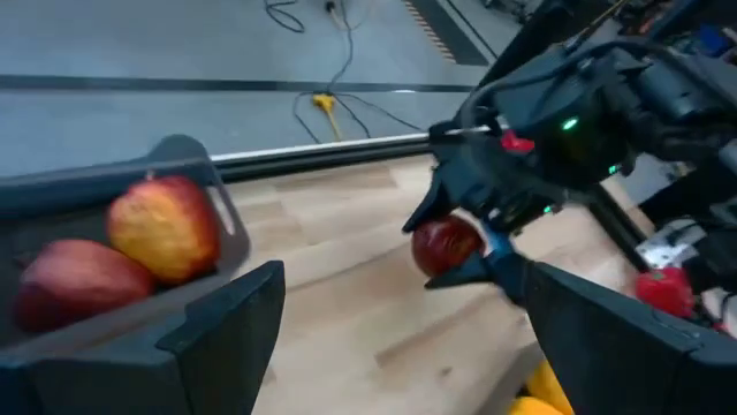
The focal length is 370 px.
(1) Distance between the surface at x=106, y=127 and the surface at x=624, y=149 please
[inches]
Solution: approx. 61.2 in
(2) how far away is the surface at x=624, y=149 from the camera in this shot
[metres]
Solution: approx. 0.278 m
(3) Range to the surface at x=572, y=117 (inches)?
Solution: approx. 9.8 in
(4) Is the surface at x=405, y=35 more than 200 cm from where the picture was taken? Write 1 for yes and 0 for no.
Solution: 1
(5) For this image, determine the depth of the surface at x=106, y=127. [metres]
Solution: approx. 1.313 m
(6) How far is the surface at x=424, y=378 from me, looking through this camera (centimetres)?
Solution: approx. 38.0 cm
